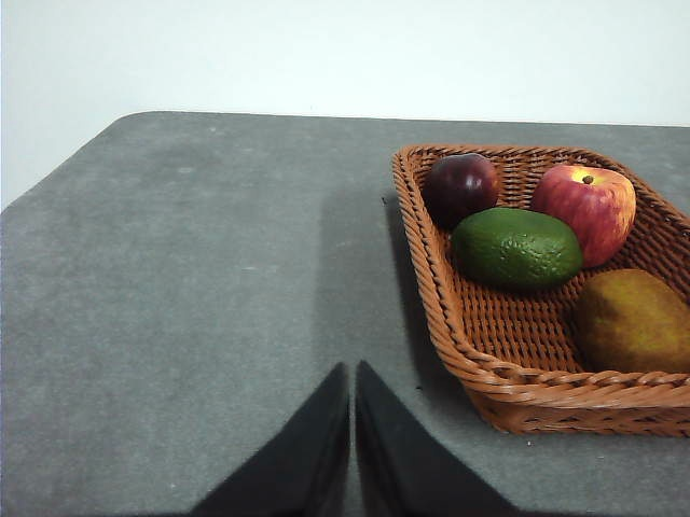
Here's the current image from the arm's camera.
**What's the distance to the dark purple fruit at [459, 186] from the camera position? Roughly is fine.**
0.38m

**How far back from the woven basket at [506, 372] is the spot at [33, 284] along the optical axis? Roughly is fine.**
0.13m

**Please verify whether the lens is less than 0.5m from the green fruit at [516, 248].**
yes

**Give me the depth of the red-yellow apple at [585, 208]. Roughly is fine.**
0.33m

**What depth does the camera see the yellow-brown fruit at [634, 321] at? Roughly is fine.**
0.25m

